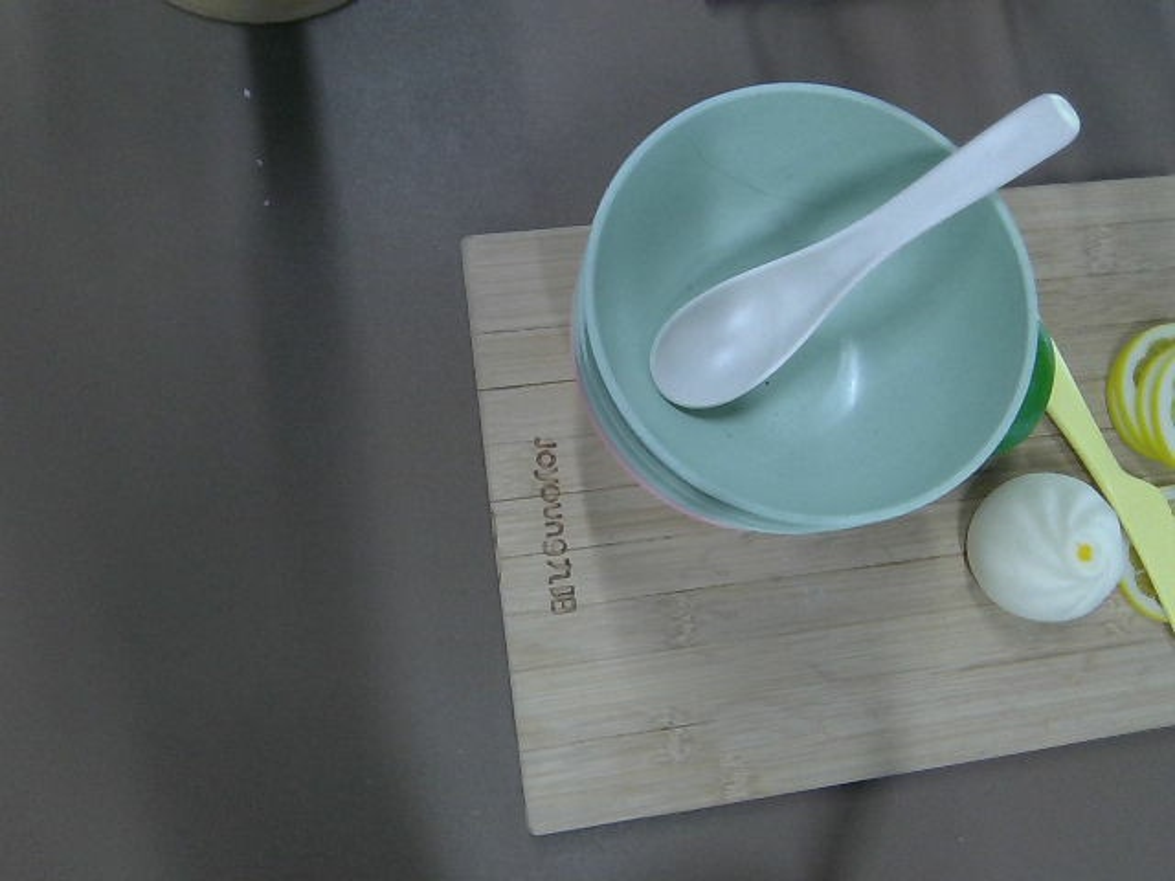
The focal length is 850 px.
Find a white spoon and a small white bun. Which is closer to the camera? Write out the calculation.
White spoon: pixel (827, 276), depth ≈ 27.4 cm
Small white bun: pixel (1047, 547), depth ≈ 32.8 cm
Comparison: 27.4 < 32.8
Closer to the camera: white spoon
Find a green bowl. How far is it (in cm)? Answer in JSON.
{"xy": [918, 386], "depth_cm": 28.3}
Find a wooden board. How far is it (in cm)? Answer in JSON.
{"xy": [735, 698], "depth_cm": 34.3}
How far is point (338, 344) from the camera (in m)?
0.346
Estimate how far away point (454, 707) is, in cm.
33.7
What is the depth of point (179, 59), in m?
0.349
